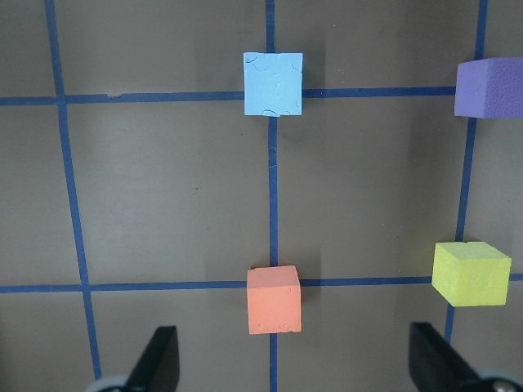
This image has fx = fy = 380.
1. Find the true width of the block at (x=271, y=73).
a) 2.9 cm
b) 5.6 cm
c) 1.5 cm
b) 5.6 cm
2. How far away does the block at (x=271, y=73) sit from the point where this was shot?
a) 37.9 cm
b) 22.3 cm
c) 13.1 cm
a) 37.9 cm
